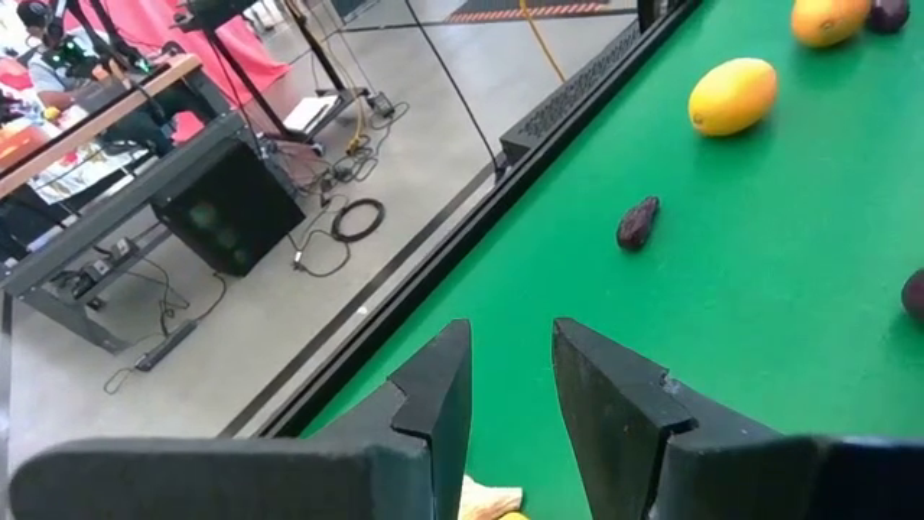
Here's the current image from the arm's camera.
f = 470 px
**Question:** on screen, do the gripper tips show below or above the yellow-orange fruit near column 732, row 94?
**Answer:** below

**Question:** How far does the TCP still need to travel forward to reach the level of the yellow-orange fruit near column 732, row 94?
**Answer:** ~31 centimetres

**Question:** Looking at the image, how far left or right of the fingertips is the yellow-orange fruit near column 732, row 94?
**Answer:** right 21 centimetres

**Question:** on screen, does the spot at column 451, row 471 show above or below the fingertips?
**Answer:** below

